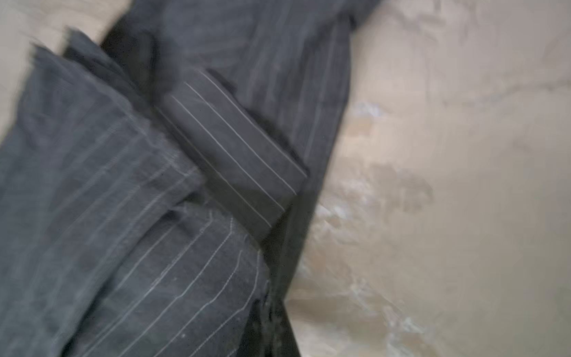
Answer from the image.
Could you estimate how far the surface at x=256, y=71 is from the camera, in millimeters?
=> 164 mm
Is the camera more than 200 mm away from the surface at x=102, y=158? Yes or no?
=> no
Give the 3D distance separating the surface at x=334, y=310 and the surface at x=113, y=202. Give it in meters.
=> 0.131 m
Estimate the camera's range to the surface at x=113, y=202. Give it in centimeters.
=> 11.0 cm
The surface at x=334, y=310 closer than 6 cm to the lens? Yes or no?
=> no
